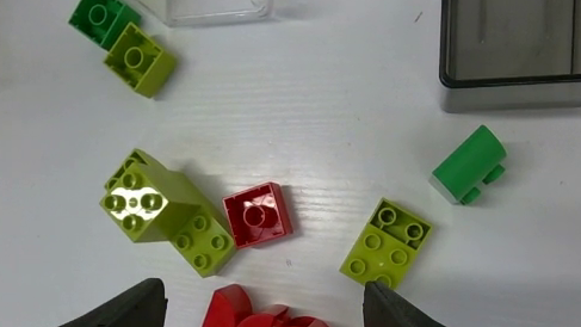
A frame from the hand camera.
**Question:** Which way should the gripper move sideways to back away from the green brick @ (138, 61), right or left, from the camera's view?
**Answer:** Right.

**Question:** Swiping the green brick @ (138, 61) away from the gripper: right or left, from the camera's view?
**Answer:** Left.

